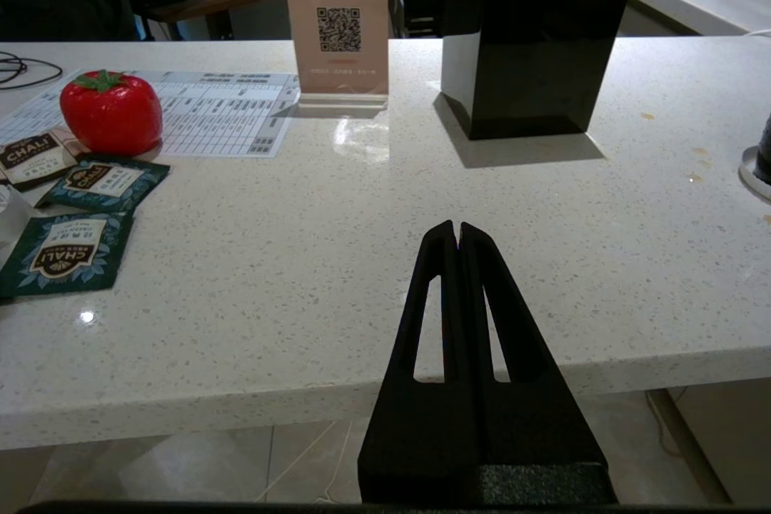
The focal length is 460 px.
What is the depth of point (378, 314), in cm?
30.3
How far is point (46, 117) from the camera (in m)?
0.498
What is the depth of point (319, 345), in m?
0.284
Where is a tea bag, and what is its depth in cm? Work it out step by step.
Location: (65, 258)
Opposite edges: (8, 258), (124, 249)
Apparent span = √((124 - 8)² + (258 - 249)²) = 116 px
Actual span ≈ 8.3 cm
Distance = focal length × actual span / apparent span = 460 × 8.3 / 116 = 32.9 cm
